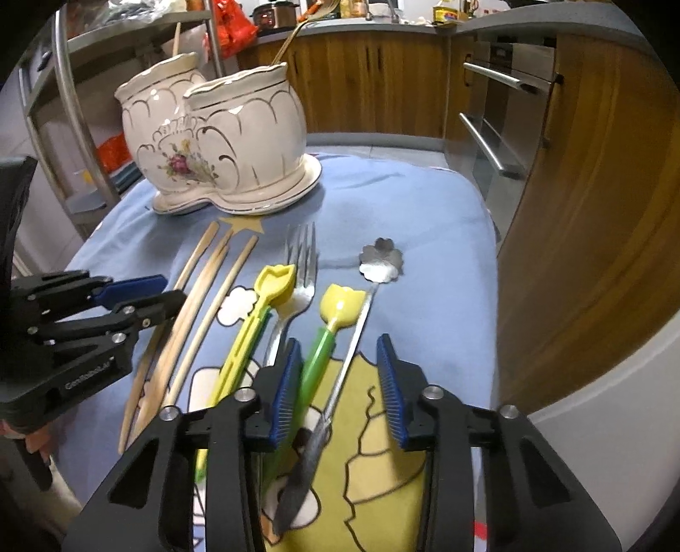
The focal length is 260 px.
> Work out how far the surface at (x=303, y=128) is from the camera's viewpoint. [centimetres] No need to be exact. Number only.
17
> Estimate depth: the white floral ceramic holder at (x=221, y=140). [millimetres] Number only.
138
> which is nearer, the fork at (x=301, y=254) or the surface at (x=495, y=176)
fork at (x=301, y=254)
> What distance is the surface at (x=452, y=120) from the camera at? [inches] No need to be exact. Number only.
41
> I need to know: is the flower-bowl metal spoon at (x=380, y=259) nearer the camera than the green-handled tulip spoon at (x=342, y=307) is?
no
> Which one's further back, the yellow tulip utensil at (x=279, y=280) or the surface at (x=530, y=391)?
surface at (x=530, y=391)
